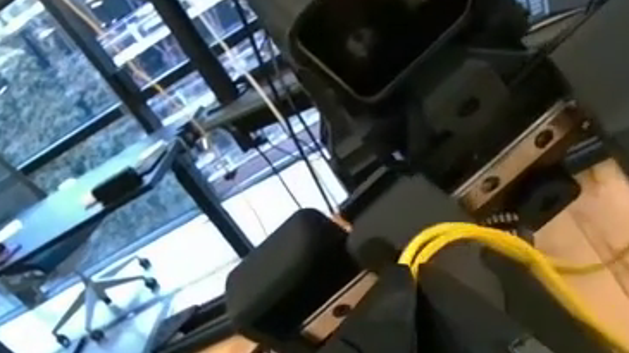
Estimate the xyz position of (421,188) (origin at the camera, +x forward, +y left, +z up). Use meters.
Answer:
(0.154, -0.030, -0.003)

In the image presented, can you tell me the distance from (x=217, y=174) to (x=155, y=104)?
0.888 meters

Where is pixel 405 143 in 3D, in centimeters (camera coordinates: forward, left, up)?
(17.7, -2.9, 1.0)

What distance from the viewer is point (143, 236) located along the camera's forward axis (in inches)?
142.85

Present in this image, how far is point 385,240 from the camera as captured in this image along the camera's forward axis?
15.4cm

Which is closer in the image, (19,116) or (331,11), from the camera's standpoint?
(331,11)

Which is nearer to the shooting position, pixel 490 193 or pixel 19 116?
pixel 490 193

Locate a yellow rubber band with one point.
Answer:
(555, 288)

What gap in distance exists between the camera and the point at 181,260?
3278 mm

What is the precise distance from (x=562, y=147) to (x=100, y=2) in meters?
3.512

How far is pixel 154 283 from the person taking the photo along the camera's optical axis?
321.9cm

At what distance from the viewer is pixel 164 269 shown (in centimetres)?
329.1

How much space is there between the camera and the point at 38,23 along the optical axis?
3375 mm

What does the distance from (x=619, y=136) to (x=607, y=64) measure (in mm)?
19

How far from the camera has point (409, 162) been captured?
17.6 cm

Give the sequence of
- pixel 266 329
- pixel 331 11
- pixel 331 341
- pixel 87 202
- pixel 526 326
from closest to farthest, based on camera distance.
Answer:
1. pixel 331 341
2. pixel 526 326
3. pixel 331 11
4. pixel 266 329
5. pixel 87 202

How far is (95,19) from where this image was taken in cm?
332.9

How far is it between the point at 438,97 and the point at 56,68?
372.8cm
